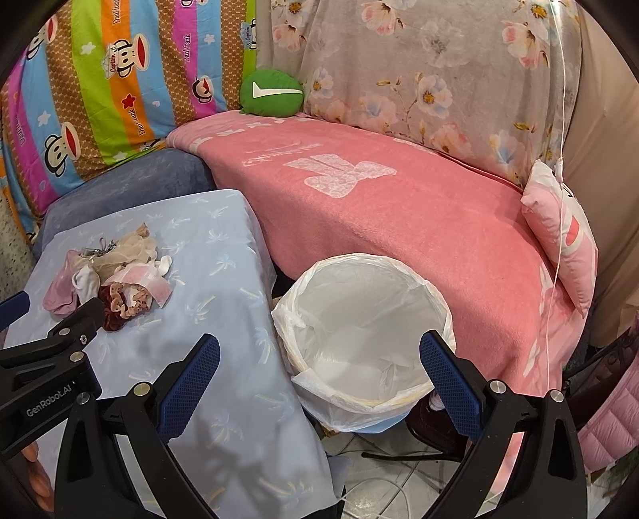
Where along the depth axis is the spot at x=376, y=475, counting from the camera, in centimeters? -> ~68 centimeters
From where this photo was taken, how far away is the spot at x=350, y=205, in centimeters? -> ~48 centimeters
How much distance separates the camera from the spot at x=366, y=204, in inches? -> ~19 inches
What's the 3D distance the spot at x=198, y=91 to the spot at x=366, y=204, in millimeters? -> ~1059 millimeters
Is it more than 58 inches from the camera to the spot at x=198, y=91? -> no
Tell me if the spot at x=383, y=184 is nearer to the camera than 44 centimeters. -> no
